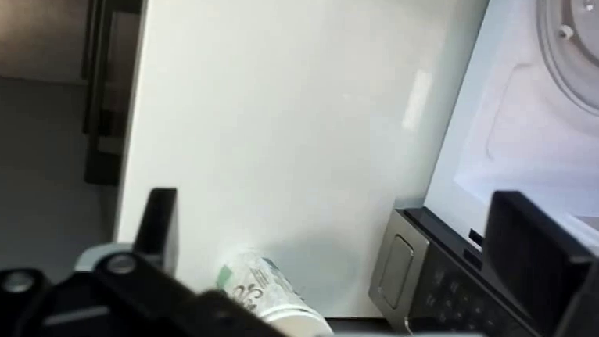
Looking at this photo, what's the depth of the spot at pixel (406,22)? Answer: 53.0 cm.
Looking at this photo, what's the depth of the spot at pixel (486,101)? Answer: 54.4 cm.
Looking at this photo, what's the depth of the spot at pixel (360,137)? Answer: 56.2 cm.
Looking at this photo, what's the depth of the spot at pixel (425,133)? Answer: 58.8 cm.
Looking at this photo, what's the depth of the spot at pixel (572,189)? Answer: 61.2 cm.
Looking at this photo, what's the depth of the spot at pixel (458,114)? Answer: 56.7 cm.
